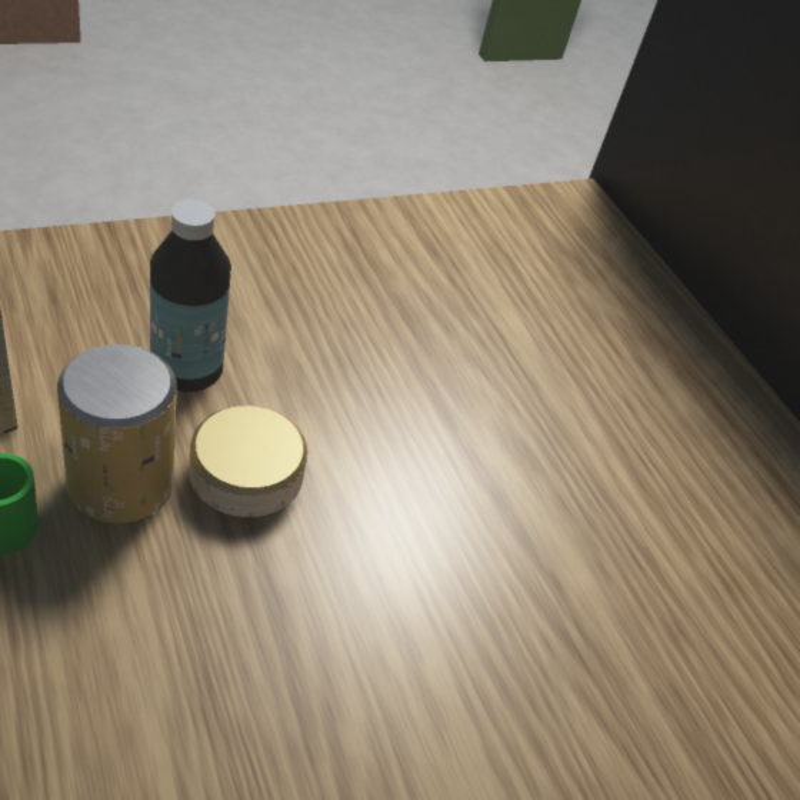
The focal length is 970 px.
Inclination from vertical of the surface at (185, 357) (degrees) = 0
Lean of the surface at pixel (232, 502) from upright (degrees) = 0
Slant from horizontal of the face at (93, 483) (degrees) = 90
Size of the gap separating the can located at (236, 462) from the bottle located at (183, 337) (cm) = 5.0
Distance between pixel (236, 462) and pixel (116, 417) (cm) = 11.2
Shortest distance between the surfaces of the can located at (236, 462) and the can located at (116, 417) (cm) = 1.1
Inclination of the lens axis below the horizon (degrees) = 45
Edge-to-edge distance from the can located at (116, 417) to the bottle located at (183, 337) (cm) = 6.5
